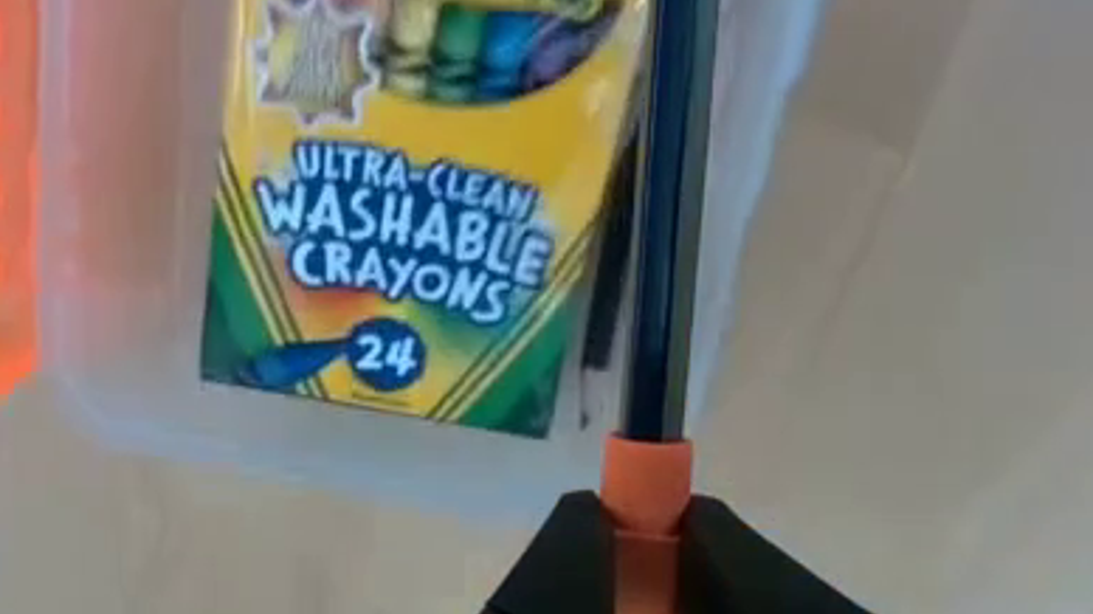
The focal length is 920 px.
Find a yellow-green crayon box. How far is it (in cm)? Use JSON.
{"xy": [438, 1], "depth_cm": 15.3}
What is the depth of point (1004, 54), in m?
0.190
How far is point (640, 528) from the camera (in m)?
0.102
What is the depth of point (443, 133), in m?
0.161
